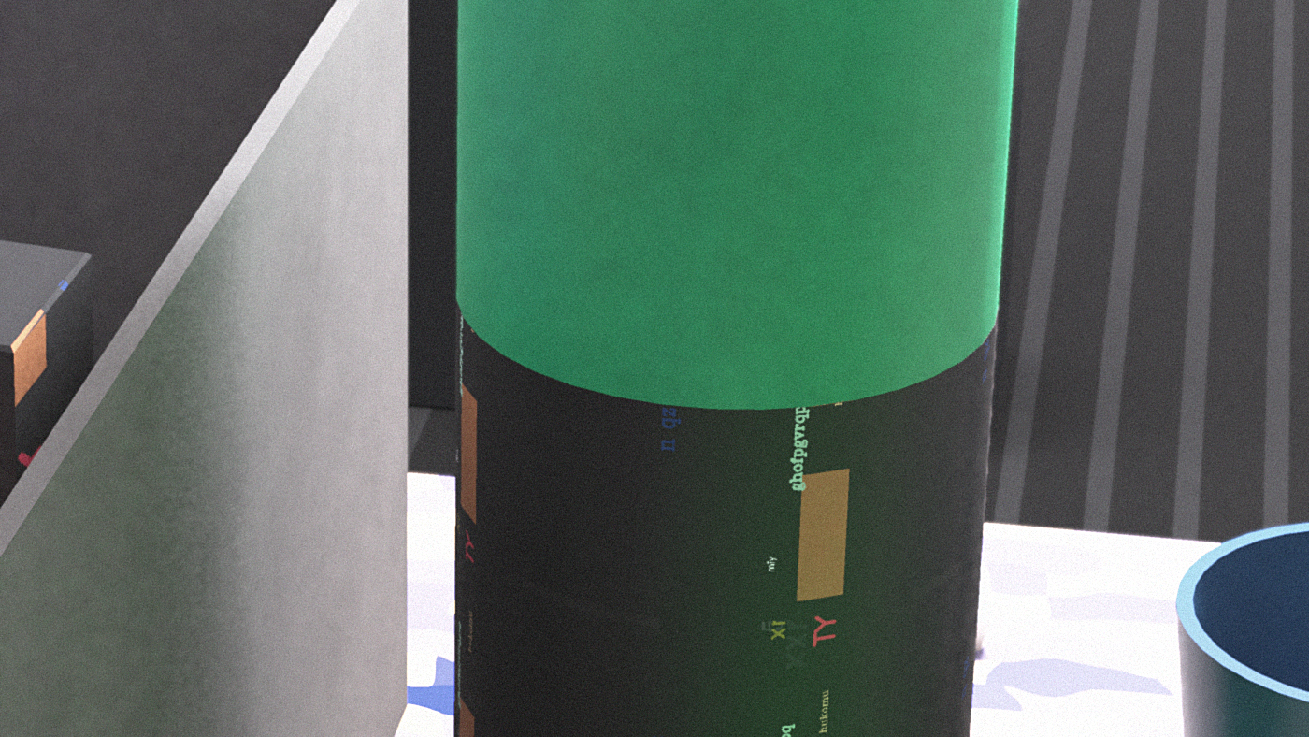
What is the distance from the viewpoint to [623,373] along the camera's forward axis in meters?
0.635

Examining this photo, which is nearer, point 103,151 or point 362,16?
point 362,16

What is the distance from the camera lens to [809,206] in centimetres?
62.2

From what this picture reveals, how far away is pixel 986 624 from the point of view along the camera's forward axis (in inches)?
34.66

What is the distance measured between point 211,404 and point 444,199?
2.070 metres

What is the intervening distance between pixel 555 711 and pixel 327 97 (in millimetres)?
129

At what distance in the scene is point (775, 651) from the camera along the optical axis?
0.653 m

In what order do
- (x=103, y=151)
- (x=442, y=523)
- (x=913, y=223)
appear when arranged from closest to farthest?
(x=913, y=223) → (x=103, y=151) → (x=442, y=523)

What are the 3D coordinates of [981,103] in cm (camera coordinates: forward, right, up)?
(63.5, 5.0, 4.1)

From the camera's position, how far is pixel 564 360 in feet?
2.100

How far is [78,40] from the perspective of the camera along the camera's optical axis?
2.642ft

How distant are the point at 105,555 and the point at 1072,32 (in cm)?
294.0

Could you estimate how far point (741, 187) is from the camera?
0.619 meters

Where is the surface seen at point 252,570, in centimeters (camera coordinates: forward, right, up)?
(70.5, -6.8, -3.4)

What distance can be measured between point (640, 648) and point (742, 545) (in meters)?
0.025

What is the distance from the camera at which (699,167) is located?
0.618 m

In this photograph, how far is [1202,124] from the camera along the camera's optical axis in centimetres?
331.1

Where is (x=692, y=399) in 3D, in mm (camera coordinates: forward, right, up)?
(634, 6, -5)

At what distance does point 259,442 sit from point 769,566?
0.103 meters

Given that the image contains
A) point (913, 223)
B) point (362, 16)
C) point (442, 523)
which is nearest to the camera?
point (913, 223)

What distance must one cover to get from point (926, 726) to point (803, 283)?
0.293 feet

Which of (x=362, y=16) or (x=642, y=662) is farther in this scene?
(x=362, y=16)
